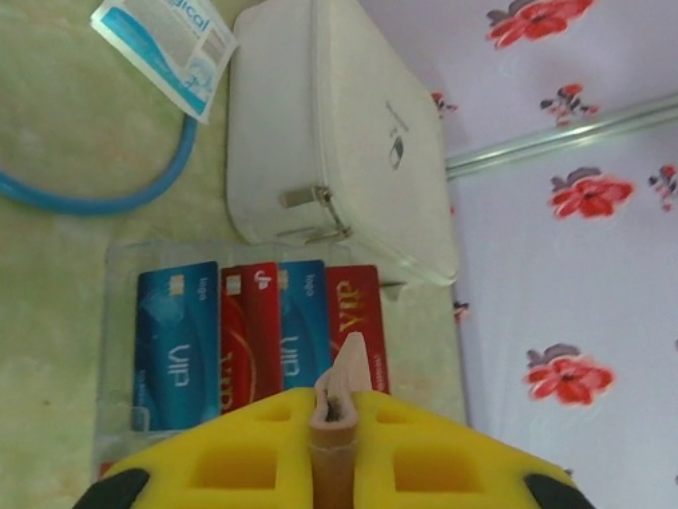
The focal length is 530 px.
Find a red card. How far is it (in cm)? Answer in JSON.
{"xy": [352, 285], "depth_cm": 31.6}
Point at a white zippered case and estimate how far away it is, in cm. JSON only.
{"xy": [334, 156], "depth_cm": 35.1}
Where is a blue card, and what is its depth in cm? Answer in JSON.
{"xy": [177, 340], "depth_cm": 28.1}
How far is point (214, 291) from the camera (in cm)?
28.2
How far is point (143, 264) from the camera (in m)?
0.307
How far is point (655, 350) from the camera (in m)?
0.707
